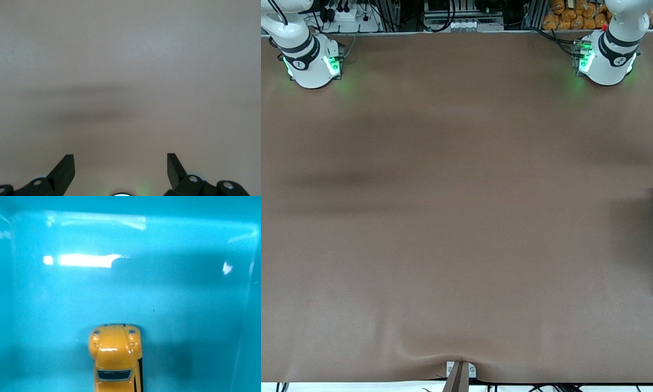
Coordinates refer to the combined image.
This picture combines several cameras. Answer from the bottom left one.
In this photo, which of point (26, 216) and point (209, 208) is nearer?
point (209, 208)

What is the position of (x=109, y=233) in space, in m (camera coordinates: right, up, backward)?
(-0.018, 0.051, -0.217)

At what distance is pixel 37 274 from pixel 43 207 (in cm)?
5.7

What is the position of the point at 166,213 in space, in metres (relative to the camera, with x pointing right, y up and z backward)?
(0.029, 0.065, -0.208)

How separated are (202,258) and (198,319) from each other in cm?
5.3

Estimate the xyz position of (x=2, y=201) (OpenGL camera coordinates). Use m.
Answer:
(-0.098, 0.071, -0.192)

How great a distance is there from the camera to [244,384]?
0.734 ft

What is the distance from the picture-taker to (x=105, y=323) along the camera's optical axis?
22.7 cm

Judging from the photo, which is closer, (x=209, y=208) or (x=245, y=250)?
(x=209, y=208)

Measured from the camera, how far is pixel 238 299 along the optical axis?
0.22 metres

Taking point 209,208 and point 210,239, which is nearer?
point 209,208

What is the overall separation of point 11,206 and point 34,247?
3.6 centimetres

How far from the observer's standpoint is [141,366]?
8.53 inches

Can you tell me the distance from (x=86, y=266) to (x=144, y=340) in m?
0.09

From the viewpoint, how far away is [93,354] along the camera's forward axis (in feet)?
0.69

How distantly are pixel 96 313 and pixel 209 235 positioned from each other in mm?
119

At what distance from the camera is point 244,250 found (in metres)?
0.21

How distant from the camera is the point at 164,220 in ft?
0.70

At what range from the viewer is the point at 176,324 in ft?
0.73

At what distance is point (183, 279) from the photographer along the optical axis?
0.718ft
